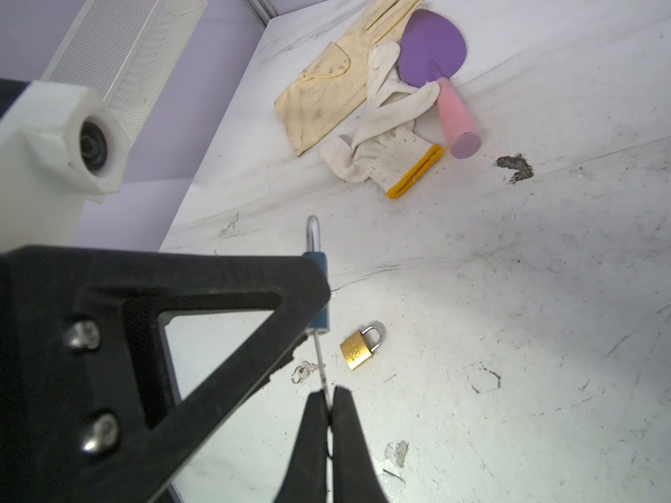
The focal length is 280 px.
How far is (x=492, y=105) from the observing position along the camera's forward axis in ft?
0.92

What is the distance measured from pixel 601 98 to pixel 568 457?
25.4 centimetres

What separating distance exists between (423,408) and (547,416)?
0.08m

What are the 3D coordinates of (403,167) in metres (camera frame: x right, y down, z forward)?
(0.071, -0.085, 0.301)

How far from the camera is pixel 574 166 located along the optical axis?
0.755 feet

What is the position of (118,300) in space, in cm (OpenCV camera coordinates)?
(-5.9, 1.2, 7.5)

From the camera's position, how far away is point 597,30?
251 millimetres

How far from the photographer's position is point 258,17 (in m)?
0.60

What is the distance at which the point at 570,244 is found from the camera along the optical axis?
21.7cm

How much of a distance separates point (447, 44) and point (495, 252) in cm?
23.7

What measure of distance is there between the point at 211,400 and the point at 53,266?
1.89 inches

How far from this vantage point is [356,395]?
0.26 metres

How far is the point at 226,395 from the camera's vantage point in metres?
0.07

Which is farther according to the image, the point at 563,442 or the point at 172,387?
the point at 563,442

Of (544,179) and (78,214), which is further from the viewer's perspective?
(544,179)

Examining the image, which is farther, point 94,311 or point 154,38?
point 154,38

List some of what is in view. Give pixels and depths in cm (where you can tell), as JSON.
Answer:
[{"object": "thin silver key", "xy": [319, 359]}, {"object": "brass padlock", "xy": [358, 348], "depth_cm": 26.4}]

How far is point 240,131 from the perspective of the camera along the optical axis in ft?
1.66
